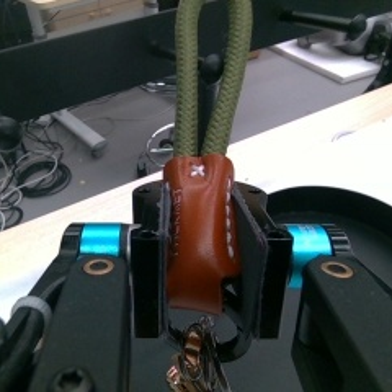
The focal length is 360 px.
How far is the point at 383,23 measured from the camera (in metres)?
2.076

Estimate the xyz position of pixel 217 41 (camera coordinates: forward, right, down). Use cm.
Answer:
(14.3, 0.8, -6.2)

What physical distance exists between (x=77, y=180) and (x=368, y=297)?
1.492m

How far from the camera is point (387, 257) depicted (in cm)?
29.1

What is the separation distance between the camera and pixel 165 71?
0.488 feet

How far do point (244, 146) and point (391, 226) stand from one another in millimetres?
198

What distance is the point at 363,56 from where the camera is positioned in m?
2.208

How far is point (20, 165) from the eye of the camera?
1502mm

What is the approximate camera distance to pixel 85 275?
6.6 centimetres

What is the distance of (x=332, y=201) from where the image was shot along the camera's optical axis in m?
0.314

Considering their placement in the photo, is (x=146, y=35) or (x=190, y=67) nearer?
(x=190, y=67)

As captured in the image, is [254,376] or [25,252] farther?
[25,252]

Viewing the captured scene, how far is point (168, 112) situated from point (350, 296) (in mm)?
1868

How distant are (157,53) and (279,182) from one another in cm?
24.9

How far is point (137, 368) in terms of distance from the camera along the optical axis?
0.739 ft

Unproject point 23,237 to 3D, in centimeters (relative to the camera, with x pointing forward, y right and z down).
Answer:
(33.3, -16.9, 4.1)

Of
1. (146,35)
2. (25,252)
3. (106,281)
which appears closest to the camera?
(106,281)

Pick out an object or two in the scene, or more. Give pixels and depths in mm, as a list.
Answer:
- crossbar (63,74): 126 mm
